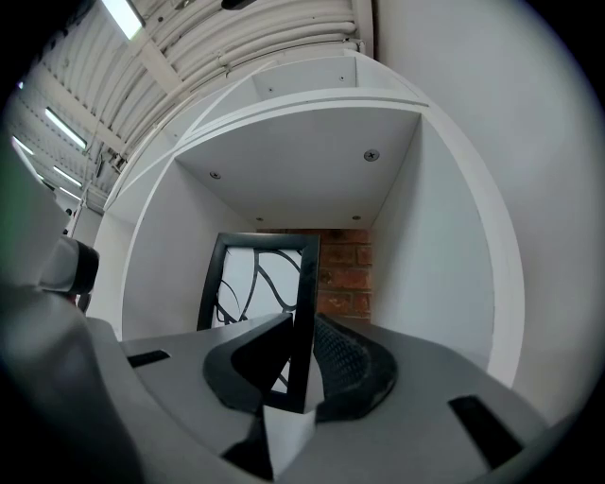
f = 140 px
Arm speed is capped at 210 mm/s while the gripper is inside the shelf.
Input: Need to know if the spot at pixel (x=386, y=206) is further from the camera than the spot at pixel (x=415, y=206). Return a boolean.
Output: true
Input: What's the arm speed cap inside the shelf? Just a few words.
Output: 210 mm/s
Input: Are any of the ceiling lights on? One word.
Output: Yes
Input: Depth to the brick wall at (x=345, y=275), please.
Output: Depth: 0.329 meters.
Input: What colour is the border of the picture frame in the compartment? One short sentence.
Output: The picture frame's border is black.
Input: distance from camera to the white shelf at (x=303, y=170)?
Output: About 0.147 meters from the camera.
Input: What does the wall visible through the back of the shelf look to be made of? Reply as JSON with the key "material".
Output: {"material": "brick"}
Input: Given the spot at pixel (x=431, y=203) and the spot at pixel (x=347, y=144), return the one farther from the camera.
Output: The spot at pixel (x=347, y=144) is the farther one.
